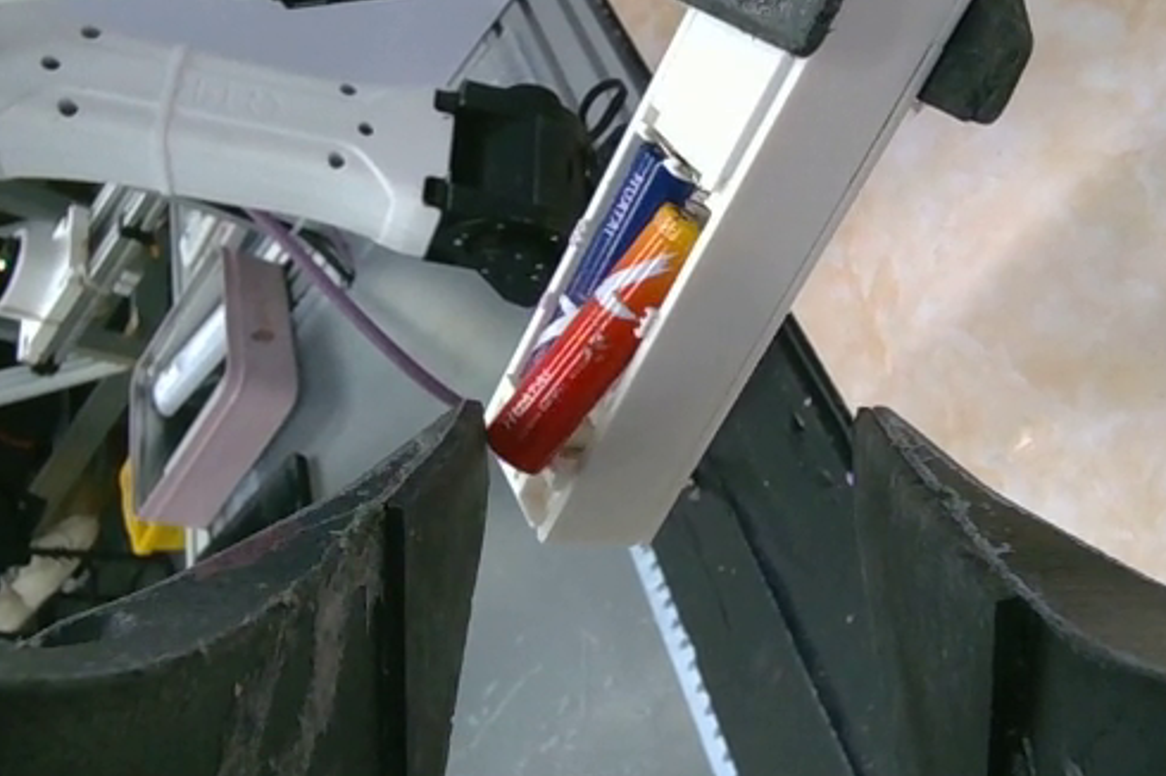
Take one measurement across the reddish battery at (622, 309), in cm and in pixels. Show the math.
Actual size ≈ 4.3 cm
Endpoints: (508, 460), (691, 219)
Size in pixels = √((691 − 508)² + (460 − 219)²) = 303 px
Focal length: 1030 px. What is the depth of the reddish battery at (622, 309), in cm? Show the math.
Distance from the camera = focal length × actual size ÷ size in pixels = 1030 × 4.3 ÷ 303 = 14.6 cm
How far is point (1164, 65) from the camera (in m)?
0.402
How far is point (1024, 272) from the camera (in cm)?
41.9
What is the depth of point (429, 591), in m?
0.112
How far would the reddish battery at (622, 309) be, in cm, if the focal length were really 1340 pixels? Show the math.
Distance from the camera = focal length × actual size ÷ size in pixels = 1340 × 4.3 ÷ 303 = 19.0 cm
